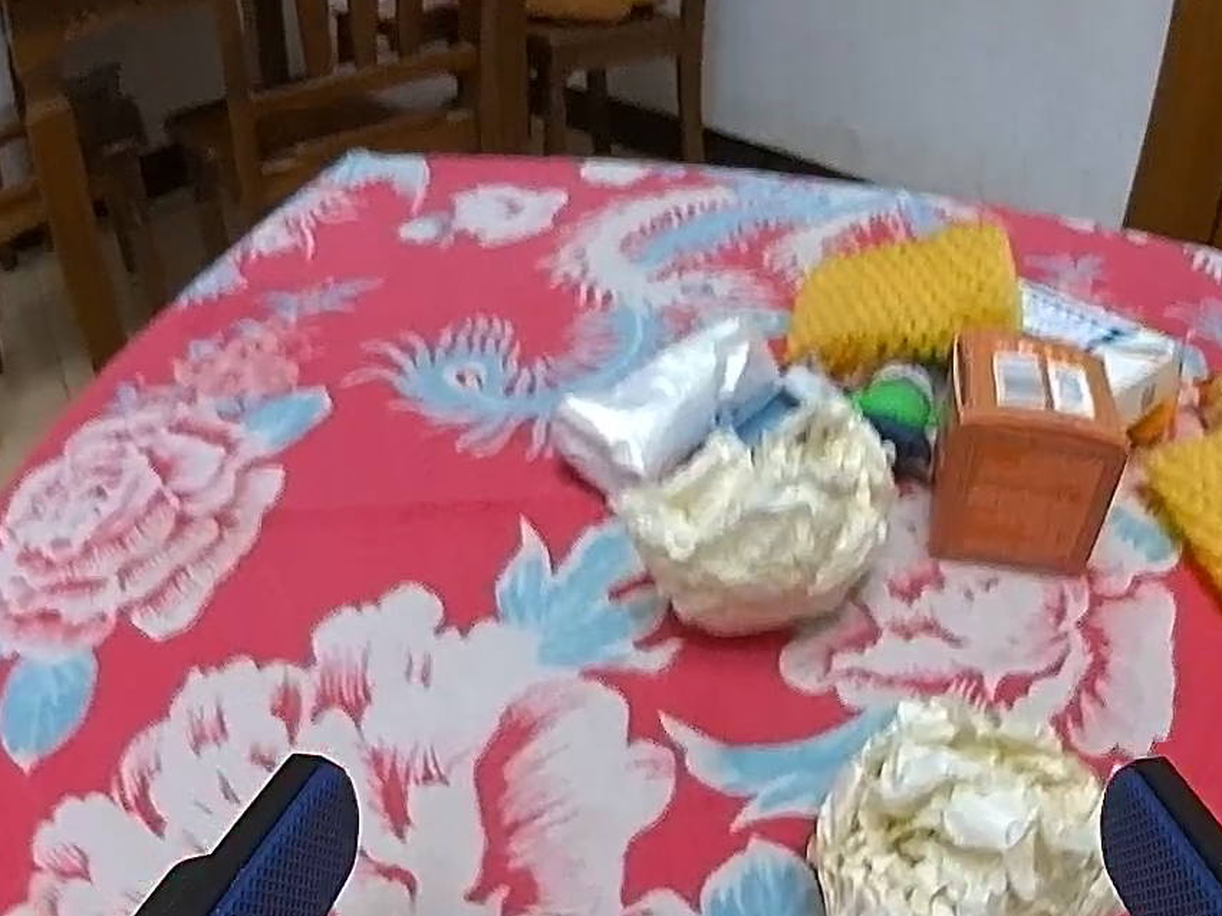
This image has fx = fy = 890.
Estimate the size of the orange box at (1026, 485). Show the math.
True span ≈ 6.2 cm
Endpoints: (1015, 566), (1048, 340)
Span in pixels = √((1048 − 1015)² + (566 − 340)²) = 228 px
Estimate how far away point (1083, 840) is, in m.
0.131
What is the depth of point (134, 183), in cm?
104.6
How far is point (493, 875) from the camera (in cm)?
16.1
